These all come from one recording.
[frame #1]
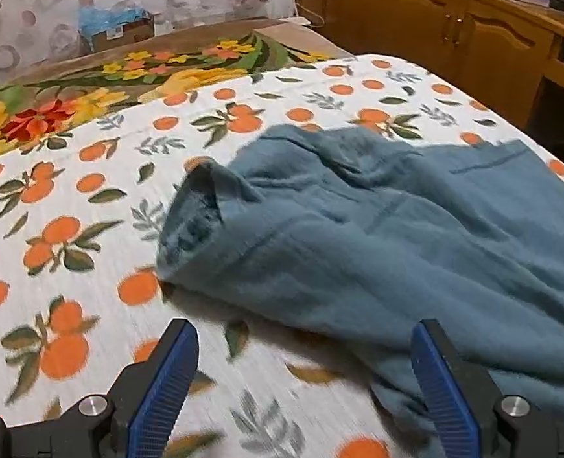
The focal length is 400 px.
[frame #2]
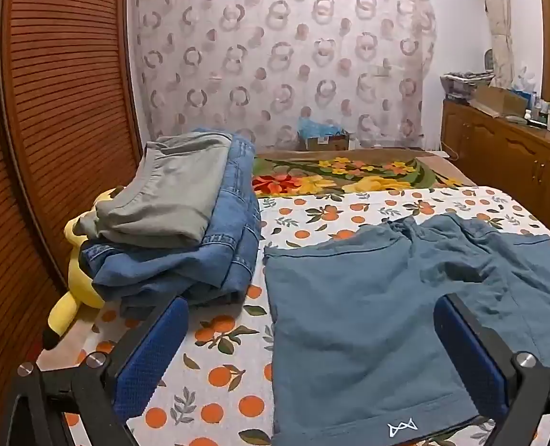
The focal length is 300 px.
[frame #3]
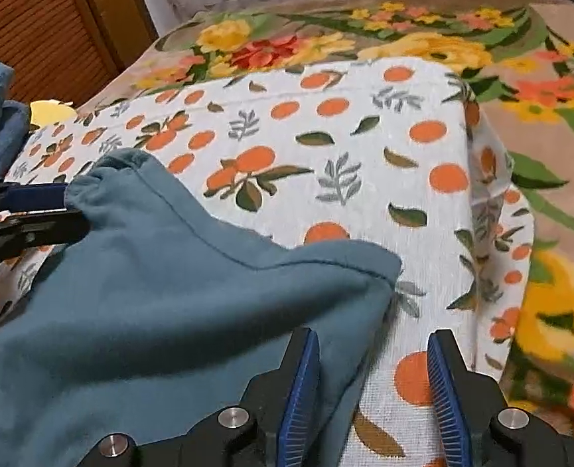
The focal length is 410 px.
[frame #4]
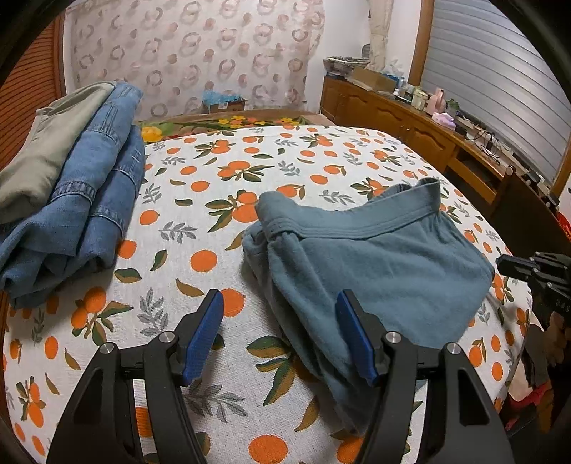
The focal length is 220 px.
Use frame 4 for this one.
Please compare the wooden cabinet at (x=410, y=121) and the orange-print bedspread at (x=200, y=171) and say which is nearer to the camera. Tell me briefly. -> Looks like the orange-print bedspread.
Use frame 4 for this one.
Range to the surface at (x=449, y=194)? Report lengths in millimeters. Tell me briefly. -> About 273 millimeters.
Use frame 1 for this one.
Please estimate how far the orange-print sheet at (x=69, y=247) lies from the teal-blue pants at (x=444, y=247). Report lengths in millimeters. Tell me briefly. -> Close to 201 millimeters.
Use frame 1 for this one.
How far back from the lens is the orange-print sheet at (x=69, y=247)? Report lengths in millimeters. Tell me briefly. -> About 205 millimeters.
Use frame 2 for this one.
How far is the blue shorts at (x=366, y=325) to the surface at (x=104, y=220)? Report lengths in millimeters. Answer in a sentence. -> I get 276 millimeters.
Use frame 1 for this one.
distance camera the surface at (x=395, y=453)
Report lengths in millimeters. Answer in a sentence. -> The surface at (x=395, y=453) sits about 132 millimeters away.
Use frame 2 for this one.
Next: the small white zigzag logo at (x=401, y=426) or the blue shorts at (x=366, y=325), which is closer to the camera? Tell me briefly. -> Closer: the small white zigzag logo
